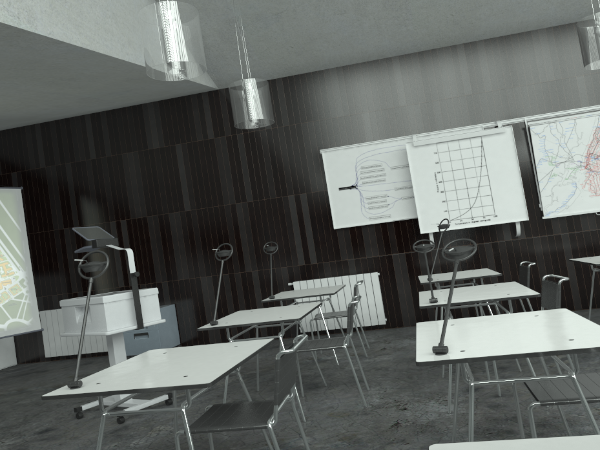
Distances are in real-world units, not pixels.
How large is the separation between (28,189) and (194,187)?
2.41 meters

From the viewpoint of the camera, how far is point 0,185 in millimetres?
7977

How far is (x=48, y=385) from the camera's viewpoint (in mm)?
6071

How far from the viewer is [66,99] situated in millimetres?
6349

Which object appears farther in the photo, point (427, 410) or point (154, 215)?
point (154, 215)

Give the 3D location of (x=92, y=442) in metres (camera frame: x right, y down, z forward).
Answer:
(-1.37, 1.44, 3.80)

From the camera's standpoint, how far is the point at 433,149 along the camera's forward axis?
6604 millimetres

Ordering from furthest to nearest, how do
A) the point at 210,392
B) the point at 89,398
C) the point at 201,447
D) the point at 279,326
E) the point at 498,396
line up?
1. the point at 279,326
2. the point at 89,398
3. the point at 210,392
4. the point at 498,396
5. the point at 201,447

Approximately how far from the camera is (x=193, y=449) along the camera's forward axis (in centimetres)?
219

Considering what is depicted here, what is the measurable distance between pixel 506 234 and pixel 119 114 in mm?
5171

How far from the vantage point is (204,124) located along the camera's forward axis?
742 centimetres

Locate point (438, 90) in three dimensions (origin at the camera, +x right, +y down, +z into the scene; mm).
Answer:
(1654, -1612, 6848)

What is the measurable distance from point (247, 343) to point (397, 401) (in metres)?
1.46

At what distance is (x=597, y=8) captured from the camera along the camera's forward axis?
20.9 feet

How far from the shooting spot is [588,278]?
6448mm

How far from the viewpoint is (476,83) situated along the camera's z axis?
266 inches

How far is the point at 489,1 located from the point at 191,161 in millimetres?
4006

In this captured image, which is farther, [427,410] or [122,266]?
[122,266]

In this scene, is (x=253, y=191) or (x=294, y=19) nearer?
(x=294, y=19)

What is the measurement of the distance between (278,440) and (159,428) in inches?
39.7

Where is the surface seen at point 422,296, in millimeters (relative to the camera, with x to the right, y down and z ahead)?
(851, 497, 3993)

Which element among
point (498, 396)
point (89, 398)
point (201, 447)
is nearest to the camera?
point (201, 447)

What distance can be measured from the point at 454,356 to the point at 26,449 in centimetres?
319
